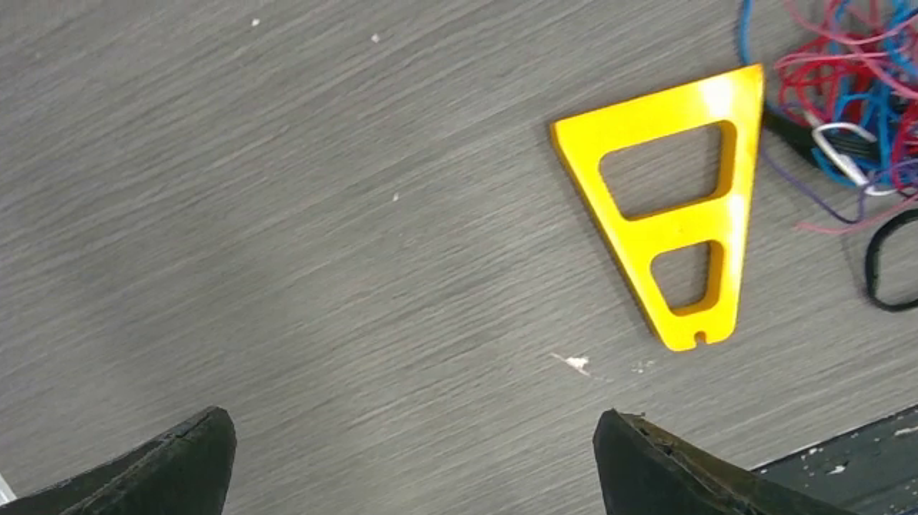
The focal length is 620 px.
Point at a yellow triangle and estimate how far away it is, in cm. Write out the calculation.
Position in the image: (718, 100)
Edge pixels: (654, 94), (724, 338)
Span in the image = √((724 − 654)² + (338 − 94)²) = 254 px
Real span ≈ 12.3 cm
Depth = focal length × real span / span in the image = 620 × 12.3 / 254 = 30.0 cm
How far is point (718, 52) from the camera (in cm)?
28.7
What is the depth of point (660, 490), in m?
0.11
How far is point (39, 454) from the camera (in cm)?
34.3
